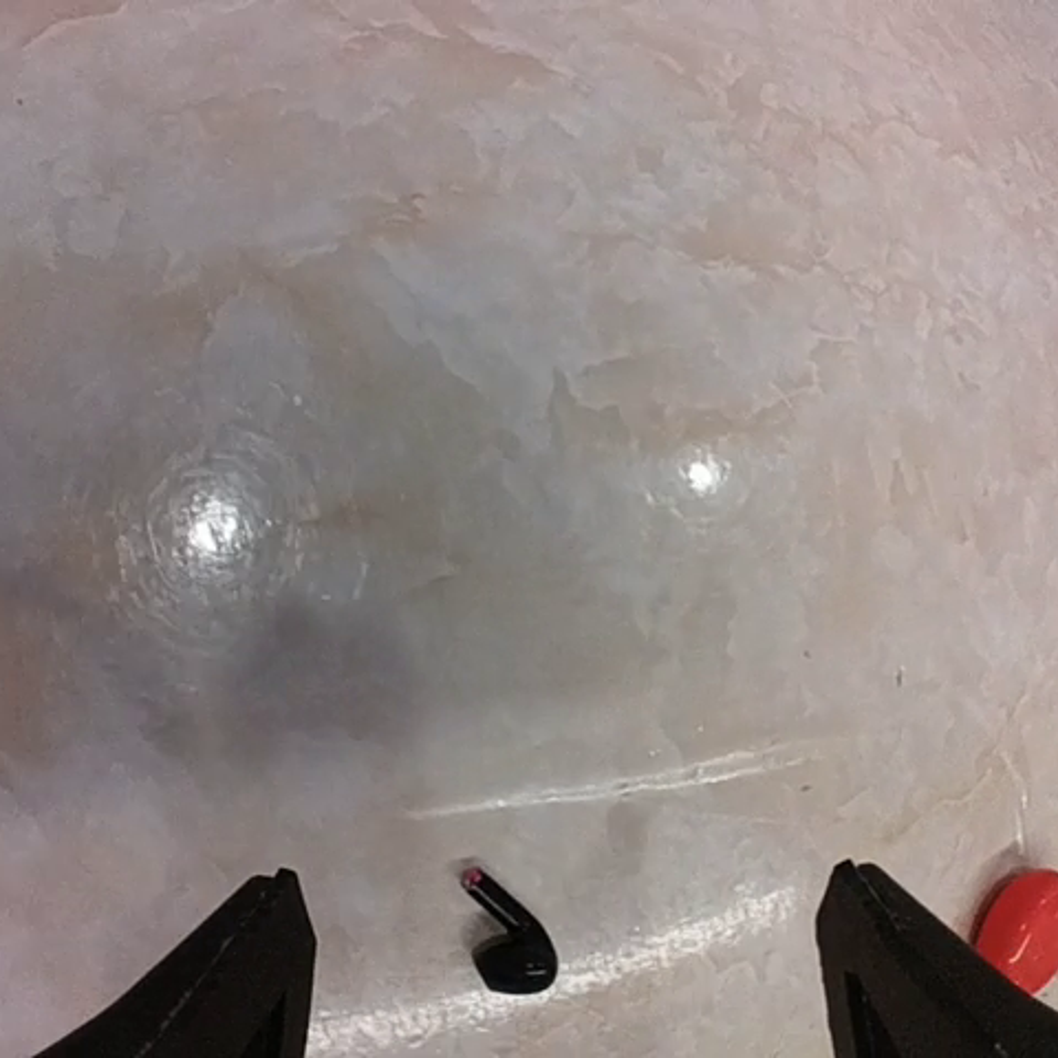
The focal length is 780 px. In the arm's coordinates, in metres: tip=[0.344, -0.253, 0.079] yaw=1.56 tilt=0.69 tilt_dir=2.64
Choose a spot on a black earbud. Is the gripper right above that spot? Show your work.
Black earbud: at (514, 964)
Where the gripper would land: (440, 810)
Gap right in the picture ≈ 0.013 m
Gap up in the picture ≈ -0.036 m
Picture right, in the arm's axes = (cos(yaw), sin(yaw)) = (cos(1.56), sin(1.56)) = (0.011, 1.000)
Picture up, in the arm's axes = (-sin(yaw), cos(yaw)) = (-1.000, 0.011)
Move = gap right * picture right + gap up * picture up = 0.013 * (0.011, 1.000) + (-0.036) * (-1.000, 0.011) = (0.036, 0.013) m
Target = tip + move = (0.344, -0.253) + (0.036, 0.013) = (0.380, -0.240) m
Distance to move = sqrt(0.036^2 + 0.013^2) = 0.038 m
Lined up (within 0.02 m)? 0.038 >= 0.02, so no
